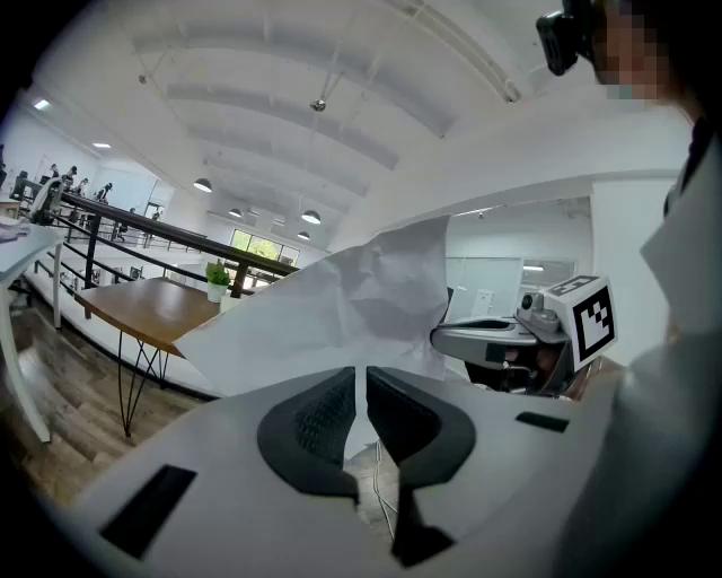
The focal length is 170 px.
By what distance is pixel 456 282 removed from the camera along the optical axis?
3449mm

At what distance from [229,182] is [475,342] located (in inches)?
265.43

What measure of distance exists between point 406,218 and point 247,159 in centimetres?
430.8

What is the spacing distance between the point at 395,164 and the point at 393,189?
627 mm

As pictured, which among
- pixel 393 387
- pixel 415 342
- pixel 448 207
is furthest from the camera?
pixel 448 207

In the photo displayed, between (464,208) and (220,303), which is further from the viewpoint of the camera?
(464,208)

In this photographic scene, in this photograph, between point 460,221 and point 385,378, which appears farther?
point 460,221

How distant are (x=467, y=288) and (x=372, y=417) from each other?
3.773 meters

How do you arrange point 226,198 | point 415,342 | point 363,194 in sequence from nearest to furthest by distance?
1. point 415,342
2. point 363,194
3. point 226,198

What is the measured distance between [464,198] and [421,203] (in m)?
0.737

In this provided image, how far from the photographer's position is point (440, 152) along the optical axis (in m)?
1.936

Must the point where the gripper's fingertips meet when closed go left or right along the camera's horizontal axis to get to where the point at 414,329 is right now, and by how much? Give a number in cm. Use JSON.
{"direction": "right", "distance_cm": 5.0}

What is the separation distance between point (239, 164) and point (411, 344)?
5767 millimetres

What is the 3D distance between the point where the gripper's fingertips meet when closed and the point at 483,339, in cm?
11.2

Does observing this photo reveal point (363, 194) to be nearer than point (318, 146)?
No

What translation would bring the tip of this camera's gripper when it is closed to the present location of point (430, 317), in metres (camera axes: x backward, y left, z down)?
(-0.068, -0.068, -0.020)

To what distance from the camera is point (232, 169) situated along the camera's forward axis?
3.601 m

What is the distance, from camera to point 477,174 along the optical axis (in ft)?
4.605

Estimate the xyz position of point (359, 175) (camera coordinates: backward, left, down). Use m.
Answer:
(-3.502, 0.038, -2.575)

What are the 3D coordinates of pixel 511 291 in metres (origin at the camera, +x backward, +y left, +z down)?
(-2.381, -2.593, 0.071)

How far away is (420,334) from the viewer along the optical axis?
178 mm

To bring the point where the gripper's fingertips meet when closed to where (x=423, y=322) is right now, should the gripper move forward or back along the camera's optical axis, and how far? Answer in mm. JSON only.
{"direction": "forward", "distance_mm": 67}

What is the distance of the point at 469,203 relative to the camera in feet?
5.120

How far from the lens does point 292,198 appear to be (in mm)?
4729

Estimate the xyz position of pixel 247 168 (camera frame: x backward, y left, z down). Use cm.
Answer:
(-361.9, 311.5, -327.8)

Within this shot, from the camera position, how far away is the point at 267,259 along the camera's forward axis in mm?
942

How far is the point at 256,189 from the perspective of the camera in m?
4.473
